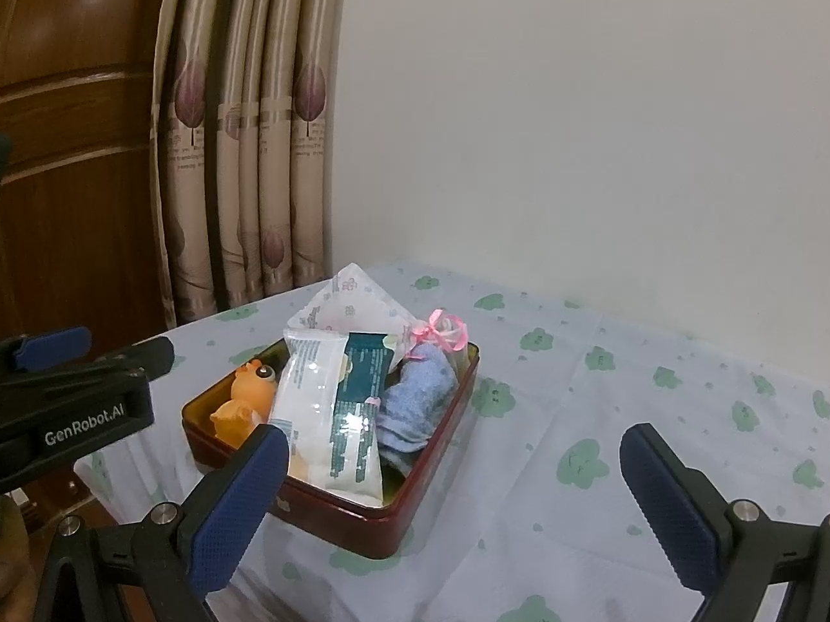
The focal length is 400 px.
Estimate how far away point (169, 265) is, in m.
0.687
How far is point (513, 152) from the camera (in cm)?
68.4
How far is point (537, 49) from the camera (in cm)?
59.4
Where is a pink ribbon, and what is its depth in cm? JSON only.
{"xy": [444, 329], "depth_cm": 38.2}
